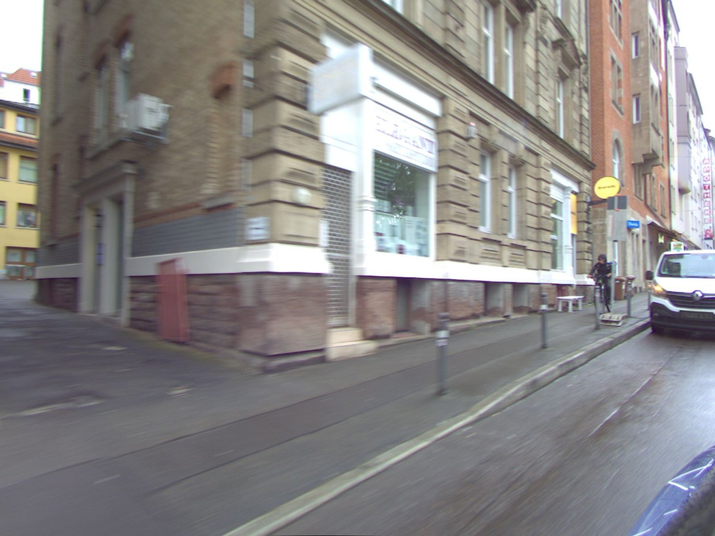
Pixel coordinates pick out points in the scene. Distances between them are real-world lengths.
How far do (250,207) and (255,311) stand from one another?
1.39 meters

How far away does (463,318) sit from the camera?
9306 mm

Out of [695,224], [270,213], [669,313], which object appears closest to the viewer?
[270,213]

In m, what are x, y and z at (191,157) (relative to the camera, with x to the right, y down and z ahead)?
(-2.76, -1.76, 7.15)

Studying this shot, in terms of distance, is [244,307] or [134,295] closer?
[244,307]

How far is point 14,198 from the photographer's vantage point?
1073 inches

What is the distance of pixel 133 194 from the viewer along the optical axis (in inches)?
339

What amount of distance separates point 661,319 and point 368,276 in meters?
7.39

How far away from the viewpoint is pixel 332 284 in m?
7.61

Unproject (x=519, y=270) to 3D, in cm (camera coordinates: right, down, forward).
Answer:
(420, 6, 1186)

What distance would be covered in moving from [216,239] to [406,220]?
4.02 metres

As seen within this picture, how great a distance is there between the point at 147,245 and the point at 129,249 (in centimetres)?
79

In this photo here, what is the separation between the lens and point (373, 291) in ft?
23.5

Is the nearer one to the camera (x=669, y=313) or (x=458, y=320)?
(x=458, y=320)

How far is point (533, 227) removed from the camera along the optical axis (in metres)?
12.7

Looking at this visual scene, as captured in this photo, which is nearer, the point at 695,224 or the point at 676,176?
the point at 676,176

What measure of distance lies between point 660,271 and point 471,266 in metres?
5.06

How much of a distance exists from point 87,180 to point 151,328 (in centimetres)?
439

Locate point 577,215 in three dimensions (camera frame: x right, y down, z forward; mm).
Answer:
(7777, -1811, 16299)

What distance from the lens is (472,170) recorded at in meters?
9.65

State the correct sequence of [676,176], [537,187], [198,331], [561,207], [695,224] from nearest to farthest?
1. [198,331]
2. [537,187]
3. [561,207]
4. [676,176]
5. [695,224]

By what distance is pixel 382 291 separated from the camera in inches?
289

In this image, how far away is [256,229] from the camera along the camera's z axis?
5.83 m
